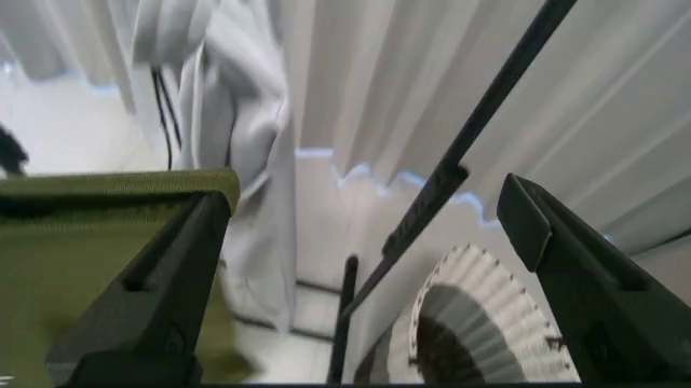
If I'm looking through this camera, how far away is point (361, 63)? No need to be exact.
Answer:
Approx. 104 cm.
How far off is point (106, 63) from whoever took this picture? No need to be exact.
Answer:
Approx. 118 cm.
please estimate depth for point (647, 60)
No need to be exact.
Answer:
Approx. 87 cm.
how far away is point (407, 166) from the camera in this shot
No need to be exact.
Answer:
Approx. 139 cm.
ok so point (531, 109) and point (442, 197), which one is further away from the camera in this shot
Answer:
Point (531, 109).
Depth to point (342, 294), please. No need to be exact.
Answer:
Approx. 109 cm.
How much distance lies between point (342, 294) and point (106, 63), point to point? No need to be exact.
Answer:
Approx. 112 cm.
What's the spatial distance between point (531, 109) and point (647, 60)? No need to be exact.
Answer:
Approx. 28 cm.
